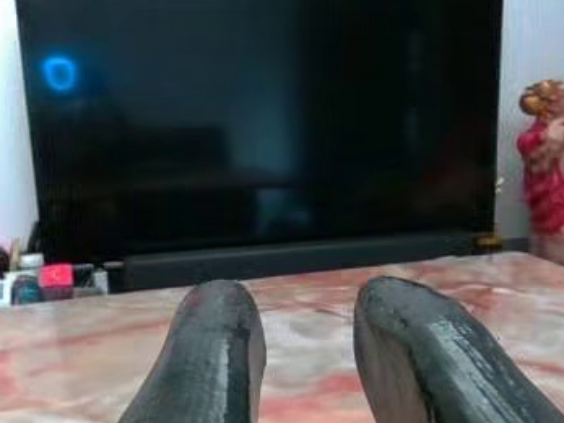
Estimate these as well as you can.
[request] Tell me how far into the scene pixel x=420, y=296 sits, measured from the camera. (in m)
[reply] 0.087 metres
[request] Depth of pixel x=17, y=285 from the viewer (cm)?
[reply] 128.8 centimetres
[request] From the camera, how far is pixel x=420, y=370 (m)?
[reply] 0.072 metres
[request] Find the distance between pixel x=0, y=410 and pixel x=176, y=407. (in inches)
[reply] 21.2 inches
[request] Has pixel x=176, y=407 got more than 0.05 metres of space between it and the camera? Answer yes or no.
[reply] yes
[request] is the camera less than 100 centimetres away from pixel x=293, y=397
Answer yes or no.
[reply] yes
